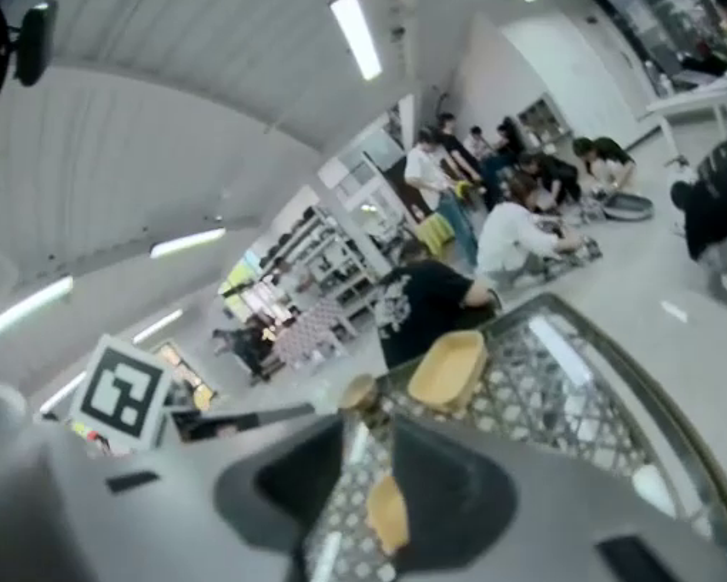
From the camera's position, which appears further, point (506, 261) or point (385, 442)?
point (506, 261)

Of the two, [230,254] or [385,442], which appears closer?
[385,442]

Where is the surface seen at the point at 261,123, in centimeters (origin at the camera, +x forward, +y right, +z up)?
(189.3, -109.4, 182.8)

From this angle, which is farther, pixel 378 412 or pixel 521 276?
pixel 521 276

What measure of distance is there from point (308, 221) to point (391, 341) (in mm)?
3201

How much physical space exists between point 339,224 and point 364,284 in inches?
46.19

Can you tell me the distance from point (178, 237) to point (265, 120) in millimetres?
1736

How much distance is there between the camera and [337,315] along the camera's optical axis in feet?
9.646

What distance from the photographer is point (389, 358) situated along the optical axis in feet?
3.131

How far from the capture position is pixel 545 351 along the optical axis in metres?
0.290

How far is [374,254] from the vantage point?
12.595 ft

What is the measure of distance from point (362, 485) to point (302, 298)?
299.1cm

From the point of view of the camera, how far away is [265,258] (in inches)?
157.75

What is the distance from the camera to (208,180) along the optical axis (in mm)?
2227

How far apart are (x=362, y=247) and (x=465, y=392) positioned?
3.662 meters

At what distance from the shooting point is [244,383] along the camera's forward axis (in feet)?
16.469

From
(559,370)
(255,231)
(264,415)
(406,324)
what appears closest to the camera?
(264,415)

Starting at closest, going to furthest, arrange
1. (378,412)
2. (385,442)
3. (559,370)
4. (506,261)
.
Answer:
(559,370) → (385,442) → (378,412) → (506,261)

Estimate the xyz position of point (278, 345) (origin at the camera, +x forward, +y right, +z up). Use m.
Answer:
(2.803, -1.190, -0.755)

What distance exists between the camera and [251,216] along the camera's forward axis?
3866 millimetres

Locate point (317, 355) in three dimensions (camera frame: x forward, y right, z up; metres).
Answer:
(3.509, -0.801, -1.108)

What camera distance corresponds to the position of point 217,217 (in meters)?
2.948

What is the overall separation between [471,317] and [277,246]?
381.4 centimetres
